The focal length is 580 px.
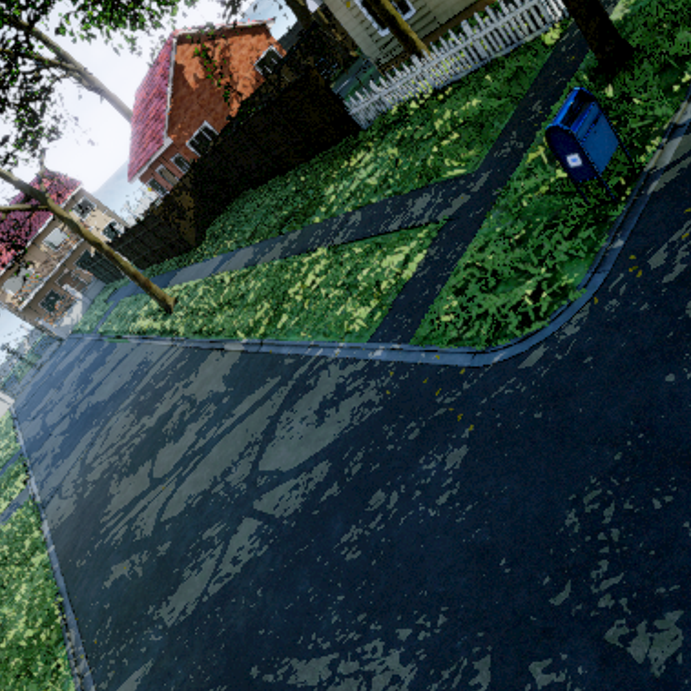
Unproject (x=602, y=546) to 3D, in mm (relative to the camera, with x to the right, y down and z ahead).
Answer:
(2123, 1657, 4467)

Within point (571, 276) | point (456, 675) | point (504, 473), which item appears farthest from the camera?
point (571, 276)

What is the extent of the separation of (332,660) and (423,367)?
13.1 feet

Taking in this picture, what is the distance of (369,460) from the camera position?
25.5ft

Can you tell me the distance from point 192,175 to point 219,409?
18633 millimetres

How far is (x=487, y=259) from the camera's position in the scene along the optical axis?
8684 mm

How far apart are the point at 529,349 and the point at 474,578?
283 centimetres

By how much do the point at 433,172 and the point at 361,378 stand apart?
5443 mm

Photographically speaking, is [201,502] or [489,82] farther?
[489,82]

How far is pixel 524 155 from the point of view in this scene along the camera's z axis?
9683mm

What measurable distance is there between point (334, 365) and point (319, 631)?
5.01m

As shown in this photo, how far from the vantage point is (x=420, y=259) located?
10513mm

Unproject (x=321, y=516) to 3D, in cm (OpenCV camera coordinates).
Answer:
(-29, 232, 775)

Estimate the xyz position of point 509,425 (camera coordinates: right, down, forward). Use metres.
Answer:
(1.82, 0.89, 6.19)

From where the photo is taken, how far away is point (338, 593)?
6522mm

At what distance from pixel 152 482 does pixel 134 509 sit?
0.68 meters

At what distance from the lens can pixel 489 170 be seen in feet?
35.3

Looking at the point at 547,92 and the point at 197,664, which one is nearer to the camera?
the point at 197,664

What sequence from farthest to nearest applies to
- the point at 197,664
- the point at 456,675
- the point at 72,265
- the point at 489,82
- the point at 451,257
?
the point at 72,265 > the point at 489,82 > the point at 451,257 > the point at 197,664 > the point at 456,675

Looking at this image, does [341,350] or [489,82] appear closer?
[341,350]

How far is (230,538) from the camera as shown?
922cm

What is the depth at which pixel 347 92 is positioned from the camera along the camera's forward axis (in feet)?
86.0

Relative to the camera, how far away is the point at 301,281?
14.5 m
